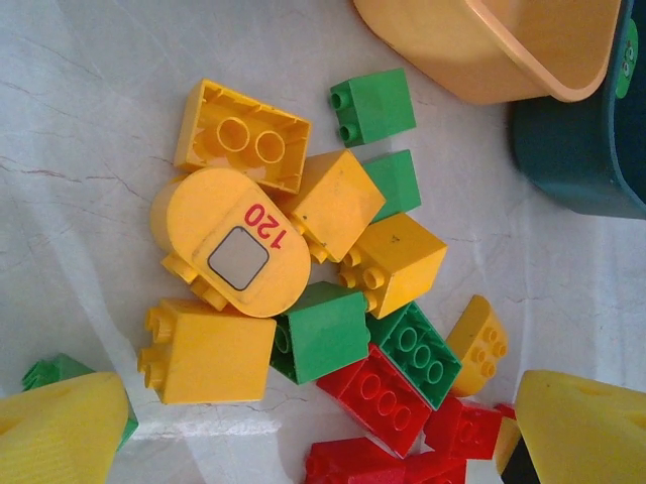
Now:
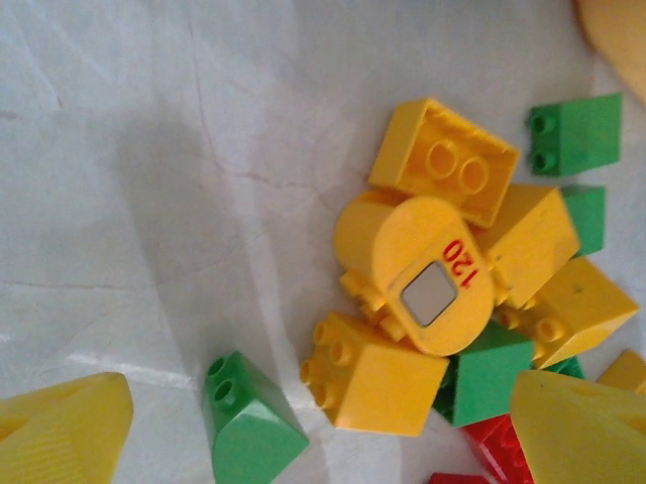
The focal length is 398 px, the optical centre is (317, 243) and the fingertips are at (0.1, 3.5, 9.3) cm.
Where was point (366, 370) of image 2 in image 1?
[187, 340]
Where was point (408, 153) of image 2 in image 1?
[194, 131]
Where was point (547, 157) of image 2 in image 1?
[350, 128]
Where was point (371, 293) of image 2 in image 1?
[180, 265]
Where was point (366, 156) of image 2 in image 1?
[169, 143]
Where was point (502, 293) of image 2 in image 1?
[319, 251]
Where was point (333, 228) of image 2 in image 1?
[148, 215]
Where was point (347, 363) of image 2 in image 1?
[168, 338]
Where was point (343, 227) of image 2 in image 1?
[153, 211]
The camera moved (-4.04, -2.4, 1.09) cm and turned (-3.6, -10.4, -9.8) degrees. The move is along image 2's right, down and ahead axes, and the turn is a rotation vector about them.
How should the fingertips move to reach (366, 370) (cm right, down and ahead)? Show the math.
Match in image 1: (187, 340)
Lens distortion: small
Corrected for the turn = (187, 340) rotated by (3.6, 10.4, 9.8) degrees = (252, 294)
Disparity in x = 252 - 366 = -114 px
Pixels from centre = 252 - 317 = -65 px
Depth = (focal length · move right - pixels from centre · move ahead) / disparity = (398 · (-4.04) - (-65) · 1.09) / (-114) = (-1607.92 - (-70.85)) / (-114) = -1537.07 / (-114) = 13.5 cm
Right of the camera = (x - centre x) · depth / focal length = (366 - 317) · 13.5 / 398 = 1.7 cm
Down from the camera = (y - centre y) · depth / focal length = (370 - 243) · 13.5 / 398 = 4.3 cm
Offset = (right, down, depth) - fingertips = (1.7, 4.3, 13.5) - (0.1, 3.5, 9.3) = (1.6, 0.8, 4.2) cm
Between the fingers? no
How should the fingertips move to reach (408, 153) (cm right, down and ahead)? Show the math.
Match in image 1: (194, 131)
Lens distortion: small
Corrected for the turn = (194, 131) rotated by (3.6, 10.4, 9.8) degrees = (290, 95)
Disparity in x = 290 - 408 = -118 px
Pixels from centre = 290 - 317 = -27 px
Depth = (focal length · move right - pixels from centre · move ahead) / disparity = (398 · (-4.04) - (-27) · 1.09) / (-118) = (-1607.92 - (-29.43)) / (-118) = -1578.49 / (-118) = 13.4 cm
Right of the camera = (x - centre x) · depth / focal length = (408 - 317) · 13.4 / 398 = 3.1 cm
Down from the camera = (y - centre y) · depth / focal length = (153 - 243) · 13.4 / 398 = -3.0 cm
Offset = (right, down, depth) - fingertips = (3.1, -3.0, 13.4) - (0.1, 3.5, 9.3) = (3.0, -6.5, 4.1) cm
Between the fingers? no
